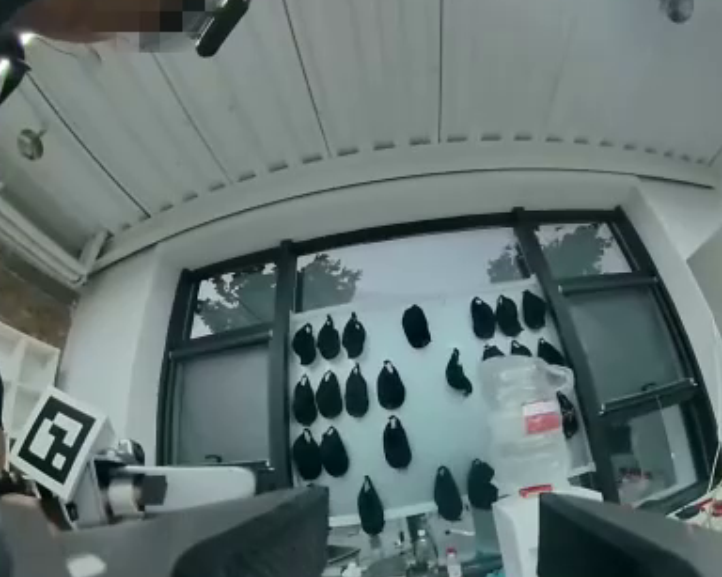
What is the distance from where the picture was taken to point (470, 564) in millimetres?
931

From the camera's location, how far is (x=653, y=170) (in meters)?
1.628

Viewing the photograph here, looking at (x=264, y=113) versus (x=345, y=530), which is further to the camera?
(x=264, y=113)

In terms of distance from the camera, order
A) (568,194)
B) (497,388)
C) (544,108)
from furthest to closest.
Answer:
(568,194)
(544,108)
(497,388)

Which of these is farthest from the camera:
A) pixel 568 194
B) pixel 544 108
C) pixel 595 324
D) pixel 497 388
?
pixel 568 194

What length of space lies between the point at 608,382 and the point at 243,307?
247.5 cm

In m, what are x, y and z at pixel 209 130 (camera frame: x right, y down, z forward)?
(-0.982, -1.028, 1.771)

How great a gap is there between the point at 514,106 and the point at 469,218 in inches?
33.22

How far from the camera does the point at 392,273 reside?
6.508ft

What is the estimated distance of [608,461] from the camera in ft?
3.052

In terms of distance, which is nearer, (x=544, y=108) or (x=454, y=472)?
(x=454, y=472)

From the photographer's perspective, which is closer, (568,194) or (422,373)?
(422,373)

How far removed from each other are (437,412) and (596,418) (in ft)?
2.960

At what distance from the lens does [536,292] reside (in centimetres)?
164.2

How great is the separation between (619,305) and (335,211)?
2055 mm

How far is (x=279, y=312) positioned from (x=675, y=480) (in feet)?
9.431

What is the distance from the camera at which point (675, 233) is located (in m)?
1.326

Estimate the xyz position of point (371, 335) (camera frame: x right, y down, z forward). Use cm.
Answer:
(5.9, 28.5, 175.0)

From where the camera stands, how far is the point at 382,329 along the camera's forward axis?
5.755 ft

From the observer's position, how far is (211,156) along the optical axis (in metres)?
1.937

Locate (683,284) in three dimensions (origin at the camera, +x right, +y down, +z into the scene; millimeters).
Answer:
(2103, -174, 1203)

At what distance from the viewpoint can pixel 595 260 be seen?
68.28 inches

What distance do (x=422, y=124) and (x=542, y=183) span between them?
919 mm
